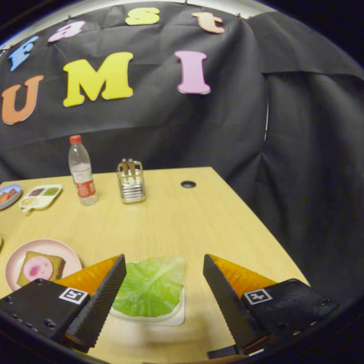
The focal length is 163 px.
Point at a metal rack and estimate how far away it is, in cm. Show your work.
Location: (131, 182)
Endpoints: (118, 182), (143, 179)
Size in the image = sqrt((143 - 118)^2 + (182 - 179)^2) = 25 px
True size ≈ 7.6 cm
Distance = focal length * true size / size in the image = 163 * 7.6 / 25 = 49.6 cm
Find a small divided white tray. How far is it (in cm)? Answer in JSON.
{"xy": [41, 196], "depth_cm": 46.1}
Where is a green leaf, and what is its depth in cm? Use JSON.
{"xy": [150, 285], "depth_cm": 21.7}
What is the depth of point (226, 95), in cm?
68.2
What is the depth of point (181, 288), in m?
0.219
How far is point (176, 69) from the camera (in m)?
0.592
